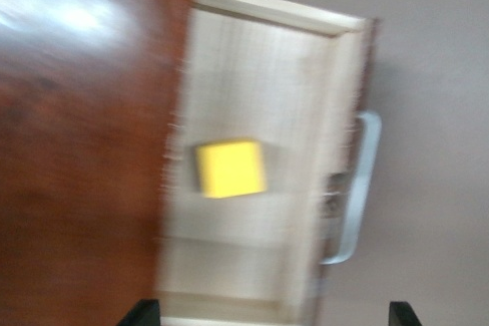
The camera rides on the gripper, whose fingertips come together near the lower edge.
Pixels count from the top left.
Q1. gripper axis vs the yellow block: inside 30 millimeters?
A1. no

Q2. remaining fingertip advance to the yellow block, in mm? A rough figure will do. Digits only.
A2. 195

